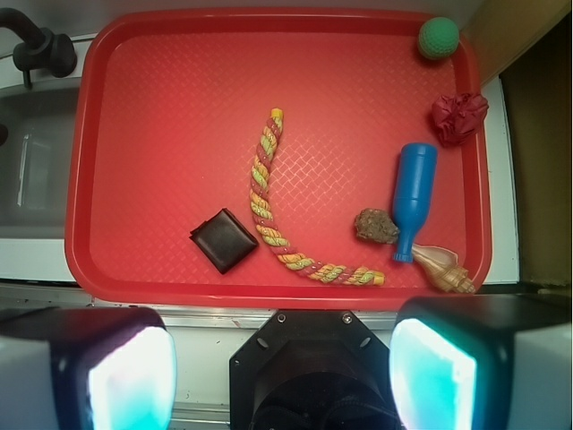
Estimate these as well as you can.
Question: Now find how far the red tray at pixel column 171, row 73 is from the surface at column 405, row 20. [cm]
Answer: 25.7 cm.

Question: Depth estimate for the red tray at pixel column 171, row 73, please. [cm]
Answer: 31.3 cm.

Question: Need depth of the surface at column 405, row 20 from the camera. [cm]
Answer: 29.7 cm.

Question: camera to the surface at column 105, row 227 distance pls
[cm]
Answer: 29.8 cm.

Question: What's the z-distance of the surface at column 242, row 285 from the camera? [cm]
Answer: 28.7 cm.

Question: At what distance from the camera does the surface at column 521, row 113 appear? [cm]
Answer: 28.1 cm.

